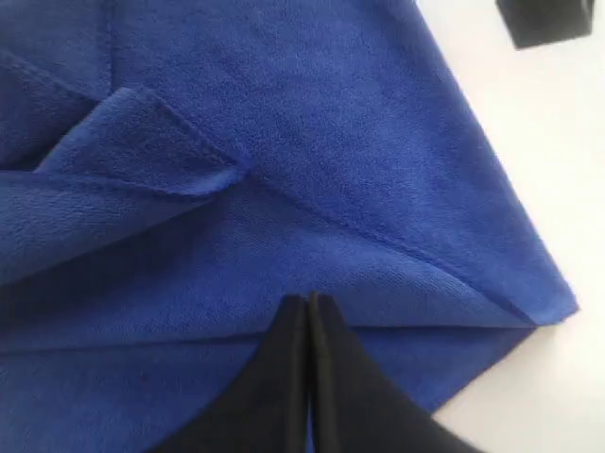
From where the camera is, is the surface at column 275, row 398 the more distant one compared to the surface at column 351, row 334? no
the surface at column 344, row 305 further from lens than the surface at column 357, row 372 yes
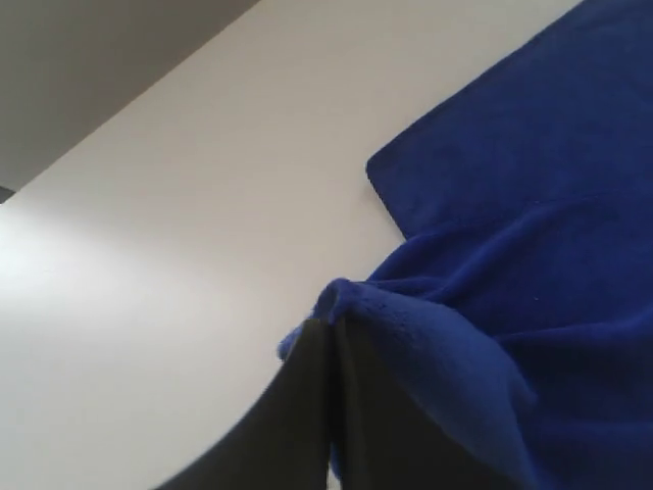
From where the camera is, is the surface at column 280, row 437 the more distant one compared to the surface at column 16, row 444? no
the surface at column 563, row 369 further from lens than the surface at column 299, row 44 no
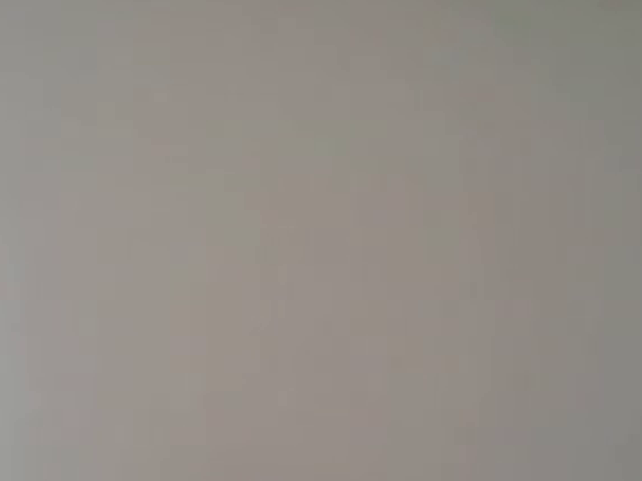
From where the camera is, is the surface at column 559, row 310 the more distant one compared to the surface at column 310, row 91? no
